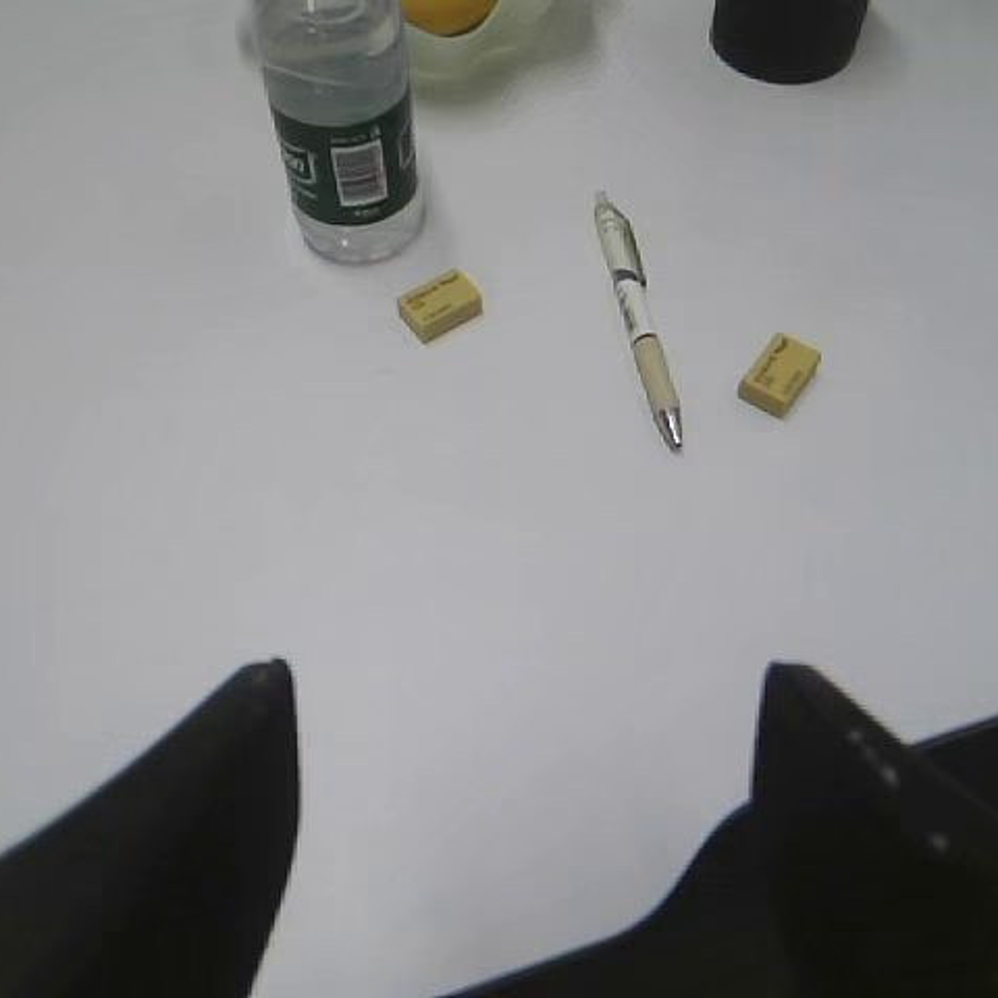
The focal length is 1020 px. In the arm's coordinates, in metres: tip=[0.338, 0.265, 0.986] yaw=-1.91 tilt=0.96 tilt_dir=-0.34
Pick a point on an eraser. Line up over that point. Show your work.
Eraser: pixel (780, 375)
Where the gripper would land: (508, 986)
Gap right in the image ≈ 0.109 m
Gap up in the image ≈ 0.221 m
Image right, in the arm's axes = (cos(yaw), sin(yaw)) = (cos(-1.91), sin(-1.91)) = (-0.333, -0.943)
Image up, in the arm's axes = (-sin(yaw), cos(yaw)) = (0.943, -0.333)
Move = gap right × image right + gap up × image up = 0.109 × (-0.333, -0.943) + 0.221 × (0.943, -0.333) = (0.172, -0.176) m
Goal = tip + move = (0.338, 0.265) + (0.172, -0.176) = (0.510, 0.089) m
Length of the move = √(0.172² + (-0.176)²) = 0.246 m
Already lined up (within 0.02 m)? 0.246 ≥ 0.02, so no
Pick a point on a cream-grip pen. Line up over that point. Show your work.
Cream-grip pen: pixel (614, 227)
Where the gripper would land: (508, 986)
Gap right in the image ≈ 0.047 m
Gap up in the image ≈ 0.309 m
Image right, in the arm's axes = (cos(yaw), sin(yaw)) = (cos(-1.91), sin(-1.91)) = (-0.333, -0.943)
Image up, in the arm's axes = (-sin(yaw), cos(yaw)) = (0.943, -0.333)
Move = gap right × image right + gap up × image up = 0.047 × (-0.333, -0.943) + 0.309 × (0.943, -0.333) = (0.276, -0.147) m
Goal = tip + move = (0.338, 0.265) + (0.276, -0.147) = (0.614, 0.118) m
Length of the move = √(0.276² + (-0.147)²) = 0.313 m
Already lined up (within 0.02 m)? 0.313 ≥ 0.02, so no
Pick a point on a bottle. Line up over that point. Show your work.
Bottle: pixel (331, 53)
Where the gripper would land: (508, 986)
Gap right in the image ≈ -0.068 m
Gap up in the image ≈ 0.299 m
Image right, in the arm's axes = (cos(yaw), sin(yaw)) = (cos(-1.91), sin(-1.91)) = (-0.333, -0.943)
Image up, in the arm's axes = (-sin(yaw), cos(yaw)) = (0.943, -0.333)
Move = gap right × image right + gap up × image up = -0.068 × (-0.333, -0.943) + 0.299 × (0.943, -0.333) = (0.305, -0.035) m
Goal = tip + move = (0.338, 0.265) + (0.305, -0.035) = (0.643, 0.230) m
Length of the move = √(0.305² + (-0.035)²) = 0.307 m
Already lined up (within 0.02 m)? 0.307 ≥ 0.02, so no
